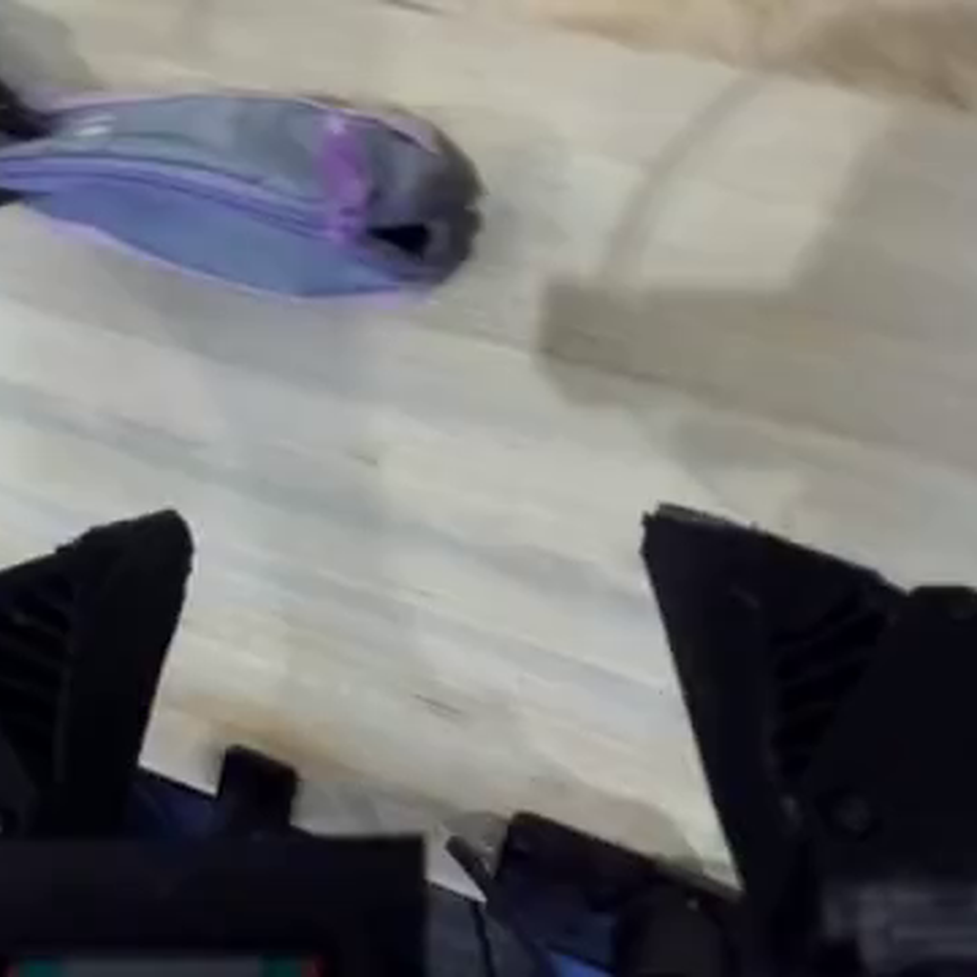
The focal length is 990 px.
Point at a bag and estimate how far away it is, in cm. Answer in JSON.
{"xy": [294, 194], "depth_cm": 37.8}
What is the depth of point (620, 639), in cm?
49.2
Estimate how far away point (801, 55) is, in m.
0.395
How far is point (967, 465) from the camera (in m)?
0.421
